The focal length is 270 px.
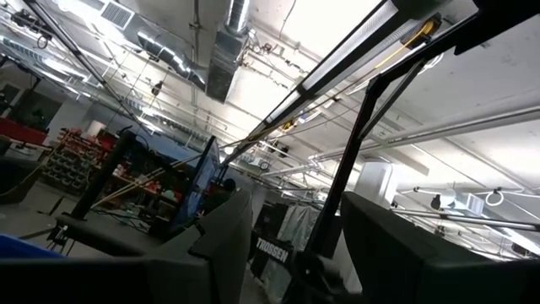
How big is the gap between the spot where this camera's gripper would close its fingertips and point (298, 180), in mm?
5490

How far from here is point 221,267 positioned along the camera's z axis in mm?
65

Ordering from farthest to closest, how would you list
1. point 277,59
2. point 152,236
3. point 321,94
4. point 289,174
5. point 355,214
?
point 289,174
point 277,59
point 321,94
point 152,236
point 355,214

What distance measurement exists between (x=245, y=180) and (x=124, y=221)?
417.2 centimetres

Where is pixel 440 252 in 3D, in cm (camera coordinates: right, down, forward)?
(3.8, 2.2, 6.1)

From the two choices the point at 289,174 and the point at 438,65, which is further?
the point at 289,174

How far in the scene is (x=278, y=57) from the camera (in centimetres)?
297.1

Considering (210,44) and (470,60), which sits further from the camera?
(210,44)

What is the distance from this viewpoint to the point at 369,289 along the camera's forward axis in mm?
82

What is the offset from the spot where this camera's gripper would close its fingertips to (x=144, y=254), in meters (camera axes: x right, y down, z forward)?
(-0.456, 0.331, 0.836)

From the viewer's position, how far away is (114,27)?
3.15 m

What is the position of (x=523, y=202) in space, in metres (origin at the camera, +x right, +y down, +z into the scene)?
(3.246, 0.622, 3.492)

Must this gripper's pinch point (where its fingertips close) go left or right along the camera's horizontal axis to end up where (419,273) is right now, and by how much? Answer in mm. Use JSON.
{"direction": "right", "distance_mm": 22}

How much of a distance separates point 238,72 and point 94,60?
2754 mm

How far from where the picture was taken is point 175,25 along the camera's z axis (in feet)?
10.75

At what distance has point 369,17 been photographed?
134.7 cm

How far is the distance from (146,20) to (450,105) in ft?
11.60

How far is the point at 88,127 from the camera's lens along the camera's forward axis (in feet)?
15.27

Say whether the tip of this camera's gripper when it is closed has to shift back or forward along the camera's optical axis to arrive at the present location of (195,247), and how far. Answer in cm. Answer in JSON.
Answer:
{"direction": "back", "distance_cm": 4.8}

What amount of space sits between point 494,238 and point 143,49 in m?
5.69

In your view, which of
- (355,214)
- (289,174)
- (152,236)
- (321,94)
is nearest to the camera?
(355,214)

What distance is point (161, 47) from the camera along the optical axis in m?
3.30

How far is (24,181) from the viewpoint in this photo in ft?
10.11

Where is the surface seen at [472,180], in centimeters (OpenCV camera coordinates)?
(282.5, 36.9, 380.9)

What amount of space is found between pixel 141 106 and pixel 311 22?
381.9 centimetres

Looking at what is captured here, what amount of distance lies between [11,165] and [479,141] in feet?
17.16
